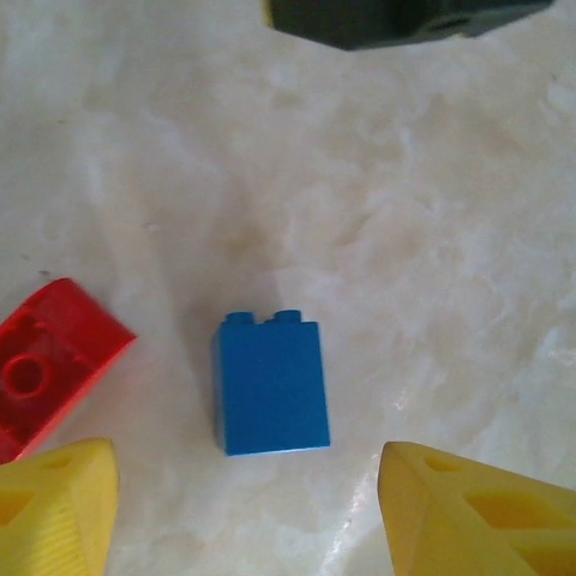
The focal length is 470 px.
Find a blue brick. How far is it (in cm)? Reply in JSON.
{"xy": [268, 365], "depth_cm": 14.6}
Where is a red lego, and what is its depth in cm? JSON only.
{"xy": [35, 366], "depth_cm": 14.4}
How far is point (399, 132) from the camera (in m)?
0.209
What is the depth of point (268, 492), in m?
0.166
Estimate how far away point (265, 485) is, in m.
0.166
